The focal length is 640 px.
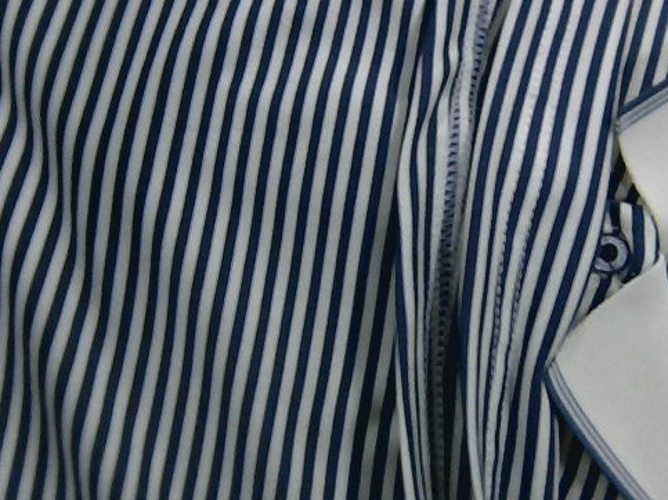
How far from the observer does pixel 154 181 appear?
177 mm

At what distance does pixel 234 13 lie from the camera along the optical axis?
183 millimetres

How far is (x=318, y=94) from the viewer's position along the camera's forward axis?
180 millimetres

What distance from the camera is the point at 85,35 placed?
182mm

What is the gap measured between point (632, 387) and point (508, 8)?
0.112 metres

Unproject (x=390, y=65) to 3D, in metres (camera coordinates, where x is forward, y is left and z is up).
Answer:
(0.182, -0.016, 0.053)

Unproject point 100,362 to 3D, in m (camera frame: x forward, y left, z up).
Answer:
(0.174, 0.062, -0.030)

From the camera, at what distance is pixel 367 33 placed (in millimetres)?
184

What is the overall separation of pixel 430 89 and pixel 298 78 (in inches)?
1.48

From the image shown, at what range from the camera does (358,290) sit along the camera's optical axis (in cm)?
17.6

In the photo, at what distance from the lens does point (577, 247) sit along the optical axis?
0.169m

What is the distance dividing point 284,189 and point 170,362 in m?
0.056

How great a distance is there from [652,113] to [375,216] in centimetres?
8.4

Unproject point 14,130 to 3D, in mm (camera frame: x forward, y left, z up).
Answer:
(182, 88, 33)

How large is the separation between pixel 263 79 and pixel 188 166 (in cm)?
3.2

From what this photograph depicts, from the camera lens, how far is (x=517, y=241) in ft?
0.555

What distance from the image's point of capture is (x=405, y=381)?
16.7 cm

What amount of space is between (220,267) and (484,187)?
0.075m
